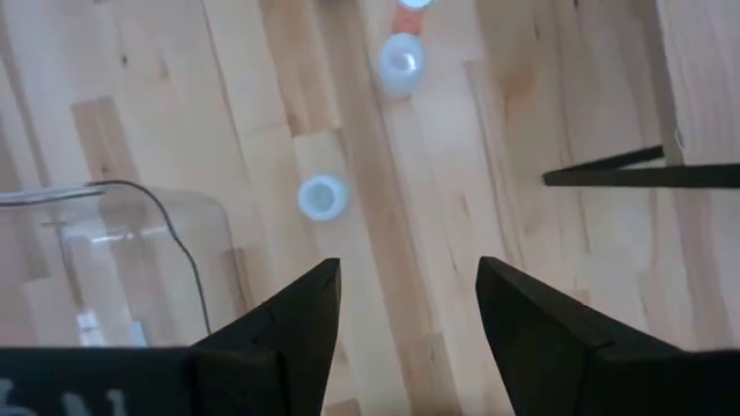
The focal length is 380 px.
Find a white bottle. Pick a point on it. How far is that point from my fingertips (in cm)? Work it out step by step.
Where the fingertips would meet: pixel (409, 274), depth: about 10.9 cm
White bottle: pixel (401, 65), depth: about 25.9 cm
Forward = object depth - fingertip depth = 25.9 - 10.9 = 15.0 cm
Right of the fingertips: about 0.9 cm
Down from the fingertips: about -11.8 cm
Total distance = sqrt(forward^2 + right^2 + down^2) = sqrt(15.0^2 + 0.9^2 + (-11.8)^2) = 19.1 cm
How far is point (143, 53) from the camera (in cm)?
31.3
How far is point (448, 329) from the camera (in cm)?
33.0
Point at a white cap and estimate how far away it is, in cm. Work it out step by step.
Location: (322, 194)
Opposite edges: (323, 175), (323, 220)
Span in the image = 220 - 175 = 45 px
Actual span: about 3.3 cm
Distance = focal length * actual span / span in the image = 380 * 3.3 / 45 = 27.9 cm
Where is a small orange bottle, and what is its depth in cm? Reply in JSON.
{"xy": [409, 19], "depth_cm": 27.3}
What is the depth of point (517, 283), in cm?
8.5
